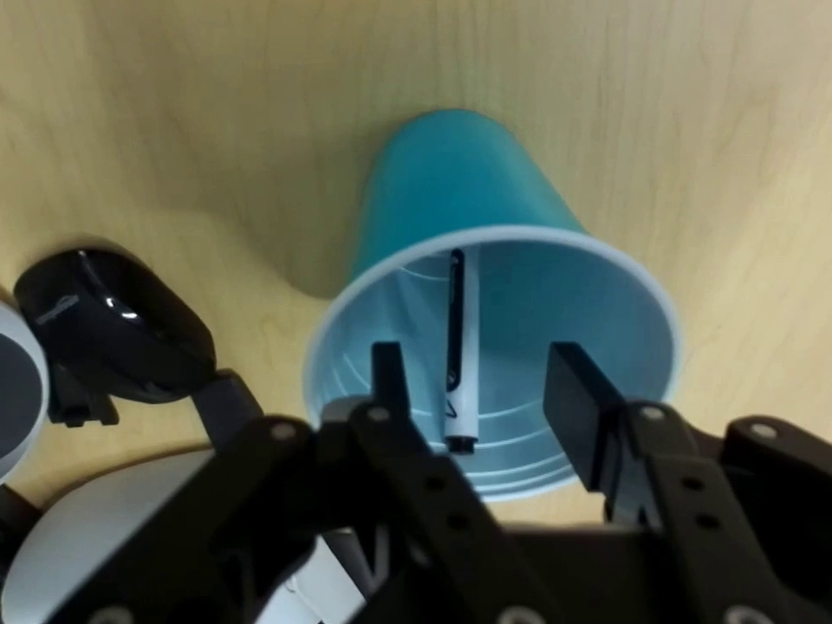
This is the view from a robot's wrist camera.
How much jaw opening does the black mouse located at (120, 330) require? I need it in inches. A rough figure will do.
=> roughly 2in
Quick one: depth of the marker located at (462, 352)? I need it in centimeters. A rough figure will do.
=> roughly 21cm
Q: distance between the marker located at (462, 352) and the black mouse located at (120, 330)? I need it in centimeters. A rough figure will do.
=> roughly 15cm
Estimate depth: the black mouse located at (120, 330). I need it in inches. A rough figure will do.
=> roughly 10in
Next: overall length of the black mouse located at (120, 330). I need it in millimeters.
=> roughly 85mm
